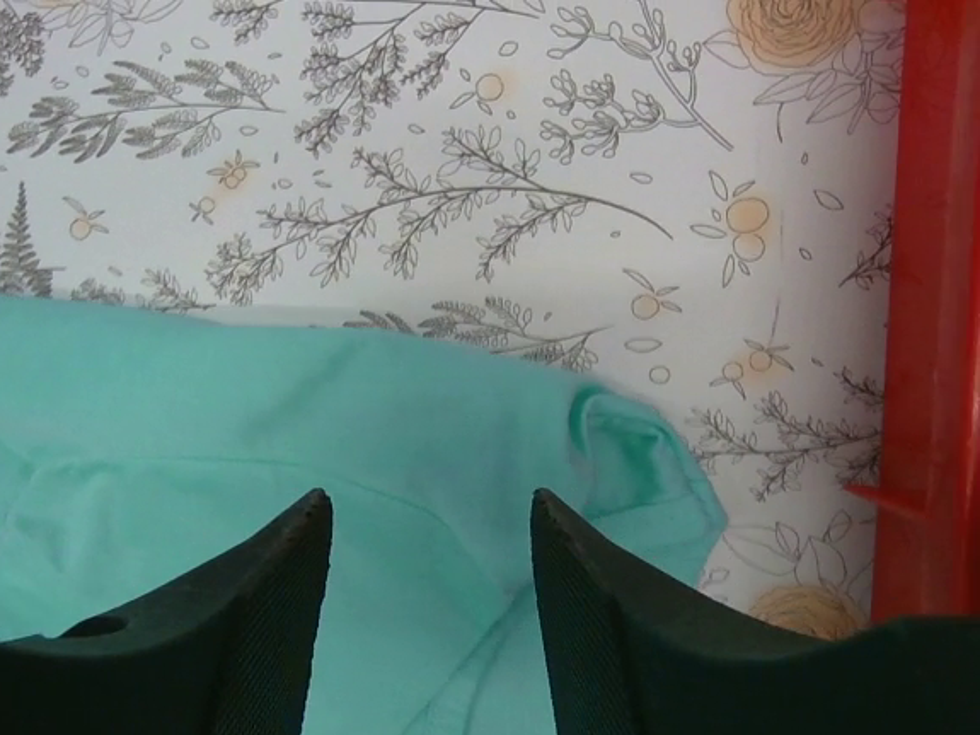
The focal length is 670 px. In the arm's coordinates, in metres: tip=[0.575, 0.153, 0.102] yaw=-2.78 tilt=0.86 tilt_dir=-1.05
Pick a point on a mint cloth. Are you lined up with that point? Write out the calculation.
Mint cloth: pixel (84, 451)
Where the gripper would land if lowered straight down: (473, 467)
Offset right in the image ≈ -0.146 m
Offset up in the image ≈ 0.003 m
Image right, in the arm's axes = (cos(yaw), sin(yaw)) = (cos(-2.78), sin(-2.78)) = (-0.935, -0.354)
Image up, in the arm's axes = (-sin(yaw), cos(yaw)) = (0.354, -0.935)
Move = offset right * image right + offset up * image up = -0.146 * (-0.935, -0.354) + 0.003 * (0.354, -0.935) = (0.138, 0.049) m
Target = tip + move = (0.575, 0.153) + (0.138, 0.049) = (0.713, 0.202) m
Distance to move = sqrt(0.138^2 + 0.049^2) = 0.146 m
Lined up (within 0.02 m)? 0.146 >= 0.02, so no
